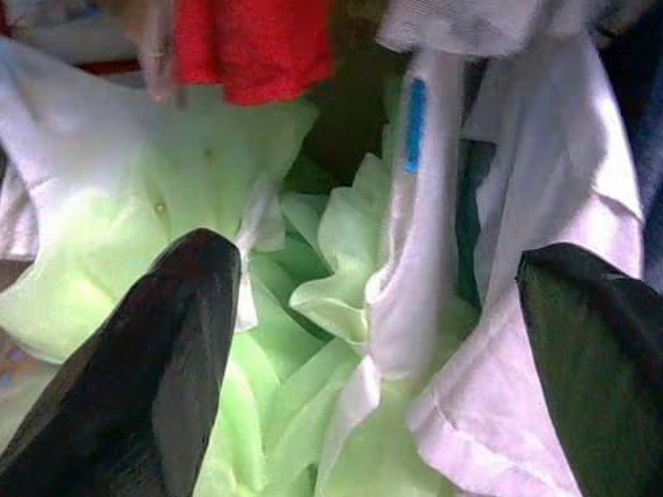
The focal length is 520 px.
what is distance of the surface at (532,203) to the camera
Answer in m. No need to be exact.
0.27 m
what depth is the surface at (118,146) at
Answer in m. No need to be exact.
0.32 m
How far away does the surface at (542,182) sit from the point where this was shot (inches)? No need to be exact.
10 in
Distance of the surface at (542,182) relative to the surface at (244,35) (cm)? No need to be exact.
17 cm
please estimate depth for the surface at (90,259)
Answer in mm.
319 mm
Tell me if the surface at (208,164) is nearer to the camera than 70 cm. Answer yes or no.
yes
